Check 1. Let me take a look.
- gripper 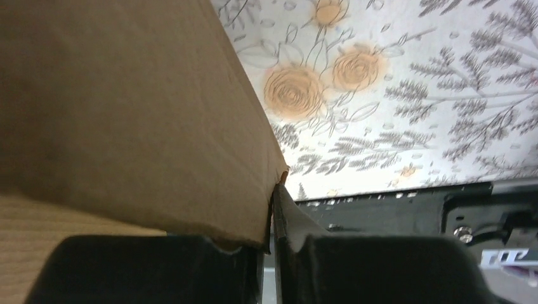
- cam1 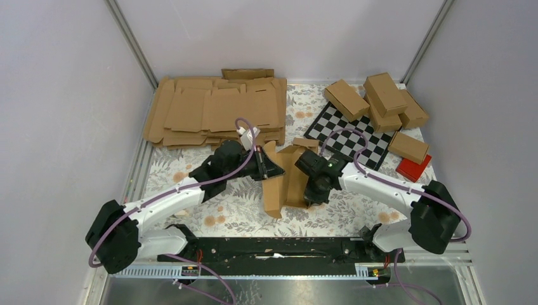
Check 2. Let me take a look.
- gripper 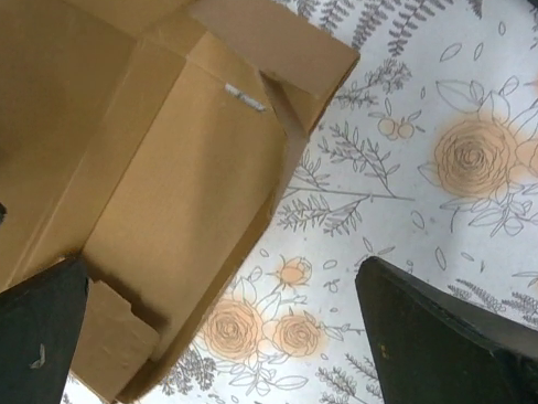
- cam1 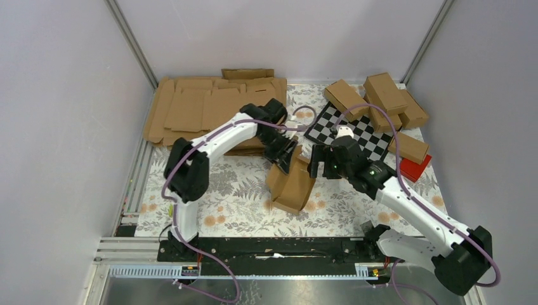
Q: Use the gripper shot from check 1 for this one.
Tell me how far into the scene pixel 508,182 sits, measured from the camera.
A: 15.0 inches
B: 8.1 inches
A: B: 8.1 inches
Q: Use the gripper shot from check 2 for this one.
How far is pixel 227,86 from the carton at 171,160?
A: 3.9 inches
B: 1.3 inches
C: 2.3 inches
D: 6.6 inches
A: C: 2.3 inches
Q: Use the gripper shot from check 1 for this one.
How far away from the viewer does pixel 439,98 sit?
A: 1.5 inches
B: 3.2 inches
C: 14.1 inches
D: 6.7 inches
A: D: 6.7 inches
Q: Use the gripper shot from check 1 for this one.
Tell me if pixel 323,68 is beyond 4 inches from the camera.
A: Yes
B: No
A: A: Yes
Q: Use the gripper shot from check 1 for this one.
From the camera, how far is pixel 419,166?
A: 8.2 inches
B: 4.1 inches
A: A: 8.2 inches
